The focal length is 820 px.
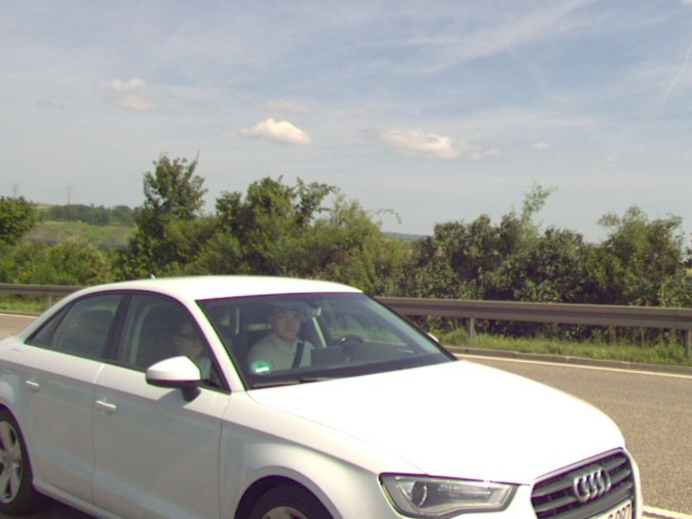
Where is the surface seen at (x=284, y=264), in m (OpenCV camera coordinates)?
(-1.60, 0.13, 22.14)

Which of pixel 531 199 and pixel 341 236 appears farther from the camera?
pixel 341 236

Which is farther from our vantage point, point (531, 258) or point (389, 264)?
point (389, 264)

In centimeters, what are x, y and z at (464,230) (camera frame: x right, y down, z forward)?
(274, -65, 1852)

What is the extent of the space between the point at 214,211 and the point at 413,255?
769 cm

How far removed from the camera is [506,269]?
17.7 meters

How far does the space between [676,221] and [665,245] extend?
1.57 ft

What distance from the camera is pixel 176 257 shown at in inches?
1028

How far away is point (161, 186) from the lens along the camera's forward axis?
27.3 metres

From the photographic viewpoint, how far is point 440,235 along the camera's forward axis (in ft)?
60.9

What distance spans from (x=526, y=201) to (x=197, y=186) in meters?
13.4

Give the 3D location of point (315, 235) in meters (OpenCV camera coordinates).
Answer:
(-0.81, -0.66, 22.85)

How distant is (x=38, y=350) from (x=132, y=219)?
23.4 m

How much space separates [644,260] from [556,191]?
266 centimetres

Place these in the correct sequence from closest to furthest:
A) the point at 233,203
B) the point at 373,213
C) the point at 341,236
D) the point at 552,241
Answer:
the point at 552,241 → the point at 341,236 → the point at 373,213 → the point at 233,203

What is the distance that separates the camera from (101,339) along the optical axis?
622 cm

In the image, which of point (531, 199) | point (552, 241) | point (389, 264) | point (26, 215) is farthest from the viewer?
point (26, 215)

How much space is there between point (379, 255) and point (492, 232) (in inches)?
111

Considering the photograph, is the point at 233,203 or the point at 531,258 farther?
the point at 233,203

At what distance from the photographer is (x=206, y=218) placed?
25.7m

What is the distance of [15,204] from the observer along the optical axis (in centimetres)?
3849

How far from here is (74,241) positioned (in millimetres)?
31629

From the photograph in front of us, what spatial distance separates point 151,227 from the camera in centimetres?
2735
